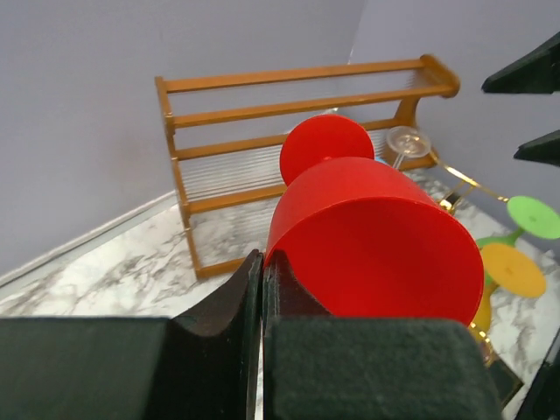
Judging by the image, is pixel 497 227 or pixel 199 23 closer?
pixel 199 23

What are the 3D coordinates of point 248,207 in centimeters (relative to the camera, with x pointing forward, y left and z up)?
(75.1, 7.5, 1.5)

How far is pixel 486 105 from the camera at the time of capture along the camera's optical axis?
743mm

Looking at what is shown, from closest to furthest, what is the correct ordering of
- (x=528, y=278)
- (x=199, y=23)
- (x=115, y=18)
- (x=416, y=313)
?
(x=416, y=313) < (x=528, y=278) < (x=115, y=18) < (x=199, y=23)

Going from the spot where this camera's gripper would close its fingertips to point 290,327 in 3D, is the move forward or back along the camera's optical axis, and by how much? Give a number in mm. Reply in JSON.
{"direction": "back", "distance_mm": 116}

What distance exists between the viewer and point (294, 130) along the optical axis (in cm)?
26.2

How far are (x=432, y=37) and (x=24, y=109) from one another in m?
0.788

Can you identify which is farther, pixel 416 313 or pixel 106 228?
pixel 106 228

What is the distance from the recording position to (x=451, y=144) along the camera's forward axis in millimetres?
846

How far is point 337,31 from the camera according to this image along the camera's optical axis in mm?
823

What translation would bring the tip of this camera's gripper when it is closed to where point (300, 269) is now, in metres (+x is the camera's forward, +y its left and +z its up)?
(0.026, -0.016, -0.010)

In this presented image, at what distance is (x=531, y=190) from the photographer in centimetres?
76.0

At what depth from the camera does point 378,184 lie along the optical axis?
0.130m

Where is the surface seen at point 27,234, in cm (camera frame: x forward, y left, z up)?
(58.5, 44.1, -3.5)

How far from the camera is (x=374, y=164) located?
155mm

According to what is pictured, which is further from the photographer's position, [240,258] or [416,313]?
[240,258]

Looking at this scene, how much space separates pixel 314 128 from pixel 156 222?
1.746 ft

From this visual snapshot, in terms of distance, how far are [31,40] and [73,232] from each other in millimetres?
350

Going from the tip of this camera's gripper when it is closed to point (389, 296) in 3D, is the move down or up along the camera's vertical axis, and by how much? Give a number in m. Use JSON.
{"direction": "down", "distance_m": 0.022}

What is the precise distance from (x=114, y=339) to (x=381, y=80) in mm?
659

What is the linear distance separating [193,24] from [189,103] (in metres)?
0.148

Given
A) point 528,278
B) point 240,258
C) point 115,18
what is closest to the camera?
point 528,278

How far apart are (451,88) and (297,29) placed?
1.129 feet

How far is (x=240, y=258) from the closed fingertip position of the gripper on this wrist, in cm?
53.3

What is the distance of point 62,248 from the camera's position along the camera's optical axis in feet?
2.108

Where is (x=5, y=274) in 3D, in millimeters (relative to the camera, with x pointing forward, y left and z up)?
(598, 489, -105)

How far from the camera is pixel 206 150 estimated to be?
617 mm
